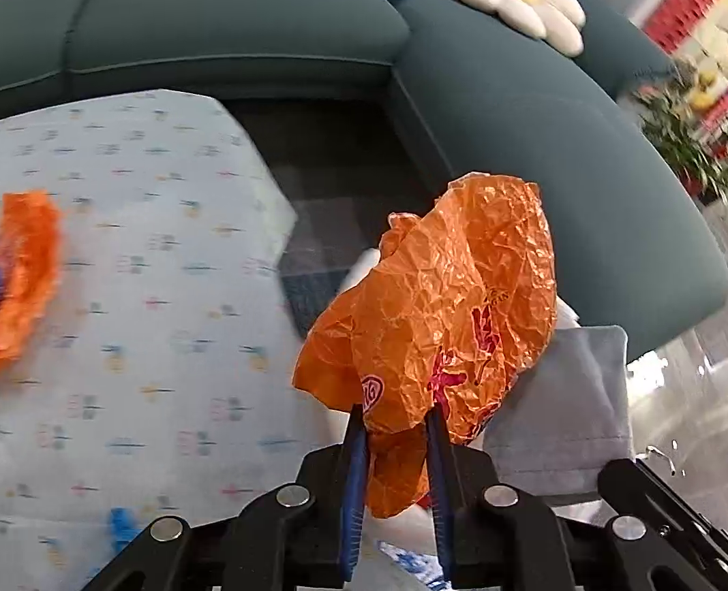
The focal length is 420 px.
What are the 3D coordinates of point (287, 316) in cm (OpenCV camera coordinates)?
(-5.4, 1.5, 29.4)

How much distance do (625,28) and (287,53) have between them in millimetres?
1165

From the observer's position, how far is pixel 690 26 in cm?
113.6

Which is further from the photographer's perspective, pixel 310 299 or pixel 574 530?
pixel 310 299

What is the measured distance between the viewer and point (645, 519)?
0.10 metres

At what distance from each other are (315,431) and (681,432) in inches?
56.92

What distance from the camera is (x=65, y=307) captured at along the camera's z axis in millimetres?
238

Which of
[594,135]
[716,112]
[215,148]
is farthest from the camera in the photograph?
[716,112]

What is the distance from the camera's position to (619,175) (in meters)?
0.66

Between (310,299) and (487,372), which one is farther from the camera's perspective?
(310,299)

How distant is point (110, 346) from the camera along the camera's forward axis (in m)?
0.24

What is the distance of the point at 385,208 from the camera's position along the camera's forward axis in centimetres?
101.2

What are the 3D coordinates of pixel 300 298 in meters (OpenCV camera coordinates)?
(-0.123, 0.006, 0.814)

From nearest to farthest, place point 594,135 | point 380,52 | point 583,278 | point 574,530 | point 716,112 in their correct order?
point 574,530 < point 583,278 < point 594,135 < point 380,52 < point 716,112

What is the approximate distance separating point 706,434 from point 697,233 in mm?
950

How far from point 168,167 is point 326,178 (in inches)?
27.57

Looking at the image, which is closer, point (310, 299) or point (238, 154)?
point (238, 154)

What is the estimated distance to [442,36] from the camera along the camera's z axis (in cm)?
76.7

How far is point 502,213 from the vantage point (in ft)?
0.48

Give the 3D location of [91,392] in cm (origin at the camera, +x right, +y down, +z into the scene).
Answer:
(-17.3, 5.9, 21.9)

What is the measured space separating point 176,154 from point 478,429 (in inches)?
13.19

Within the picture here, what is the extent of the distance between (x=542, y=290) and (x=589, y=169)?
612 millimetres

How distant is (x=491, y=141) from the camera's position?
631 millimetres
